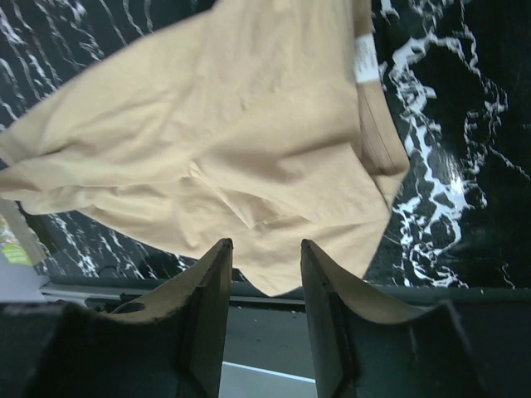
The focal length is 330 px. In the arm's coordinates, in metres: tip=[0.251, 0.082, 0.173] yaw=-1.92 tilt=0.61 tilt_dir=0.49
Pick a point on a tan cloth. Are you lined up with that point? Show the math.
Tan cloth: at (216, 130)
Where the gripper would land if lowered straight down: (346, 155)
Offset right in the picture ≈ -0.133 m
Offset up in the picture ≈ 0.002 m
Picture right, in the arm's axes = (cos(yaw), sin(yaw)) = (cos(-1.92), sin(-1.92)) = (-0.342, -0.940)
Picture up, in the arm's axes = (-sin(yaw), cos(yaw)) = (0.940, -0.342)
Move = offset right × picture right + offset up × picture up = -0.133 × (-0.342, -0.940) + 0.002 × (0.940, -0.342) = (0.047, 0.124) m
Target = tip + move = (0.251, 0.082) + (0.047, 0.124) = (0.298, 0.206) m
Distance to move = √(0.047² + 0.124²) = 0.133 m
Lined up (within 0.02 m)? 0.133 ≥ 0.02, so no
